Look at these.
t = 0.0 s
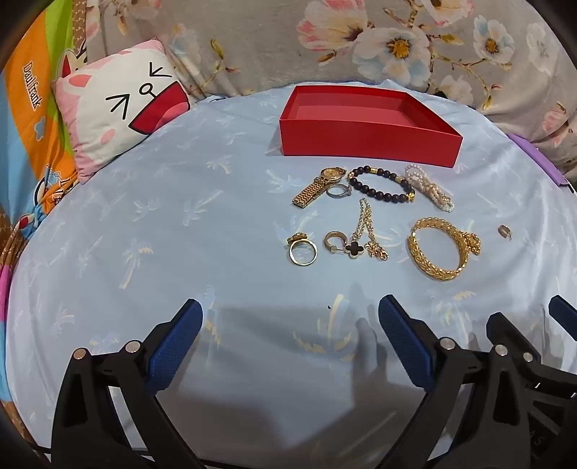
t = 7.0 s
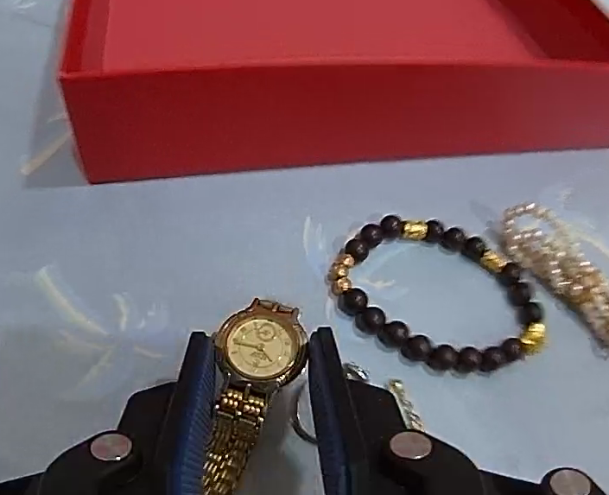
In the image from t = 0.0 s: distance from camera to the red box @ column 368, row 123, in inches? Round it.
9 inches
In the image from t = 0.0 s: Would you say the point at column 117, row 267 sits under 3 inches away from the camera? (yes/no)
no
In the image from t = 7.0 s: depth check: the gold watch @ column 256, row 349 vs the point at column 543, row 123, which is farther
the point at column 543, row 123
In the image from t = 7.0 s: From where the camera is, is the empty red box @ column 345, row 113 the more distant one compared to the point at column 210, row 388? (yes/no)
yes
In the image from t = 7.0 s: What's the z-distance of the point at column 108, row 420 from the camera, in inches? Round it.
5 inches
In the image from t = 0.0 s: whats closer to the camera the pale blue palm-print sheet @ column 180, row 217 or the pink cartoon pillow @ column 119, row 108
the pale blue palm-print sheet
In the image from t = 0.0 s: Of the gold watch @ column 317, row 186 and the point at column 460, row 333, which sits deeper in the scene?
the gold watch @ column 317, row 186
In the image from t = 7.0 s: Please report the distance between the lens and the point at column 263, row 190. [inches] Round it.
7 inches
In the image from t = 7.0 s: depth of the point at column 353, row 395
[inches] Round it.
4 inches
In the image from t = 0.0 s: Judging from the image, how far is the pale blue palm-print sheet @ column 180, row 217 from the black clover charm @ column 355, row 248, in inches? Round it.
6 inches
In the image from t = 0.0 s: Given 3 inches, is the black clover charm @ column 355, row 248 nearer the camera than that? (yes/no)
no
